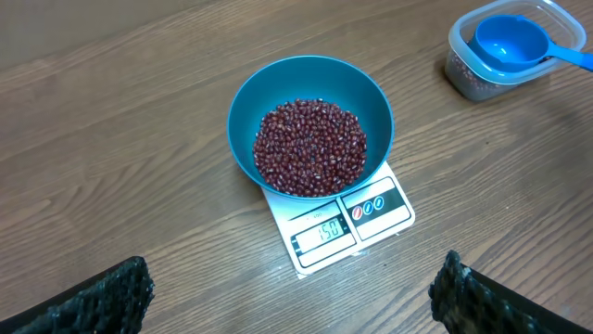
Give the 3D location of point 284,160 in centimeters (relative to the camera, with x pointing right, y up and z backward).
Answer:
(-1.4, 0.9, -34.0)

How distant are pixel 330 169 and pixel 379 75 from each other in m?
0.202

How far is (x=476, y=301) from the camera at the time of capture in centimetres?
7.6

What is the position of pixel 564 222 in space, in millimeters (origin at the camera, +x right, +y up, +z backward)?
(323, -66, -361)

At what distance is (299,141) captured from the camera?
1.141 feet

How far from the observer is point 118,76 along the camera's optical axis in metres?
0.461

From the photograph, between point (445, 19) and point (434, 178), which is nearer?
point (434, 178)

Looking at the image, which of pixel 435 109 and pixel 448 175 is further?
pixel 435 109

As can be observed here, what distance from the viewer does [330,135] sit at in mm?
350

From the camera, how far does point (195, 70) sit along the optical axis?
0.462m

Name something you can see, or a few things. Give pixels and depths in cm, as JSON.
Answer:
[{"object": "round smooth teal bowl", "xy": [277, 79], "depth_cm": 34.8}, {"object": "flat white square scale", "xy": [372, 209], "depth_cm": 35.1}]

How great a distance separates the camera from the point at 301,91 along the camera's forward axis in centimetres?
36.9

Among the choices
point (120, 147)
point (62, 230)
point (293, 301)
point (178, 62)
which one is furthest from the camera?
point (178, 62)

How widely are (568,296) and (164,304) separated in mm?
445

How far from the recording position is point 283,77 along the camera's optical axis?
0.349m

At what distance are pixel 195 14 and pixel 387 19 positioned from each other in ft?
1.070

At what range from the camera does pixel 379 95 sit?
316 millimetres

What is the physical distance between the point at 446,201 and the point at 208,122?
1.087 feet
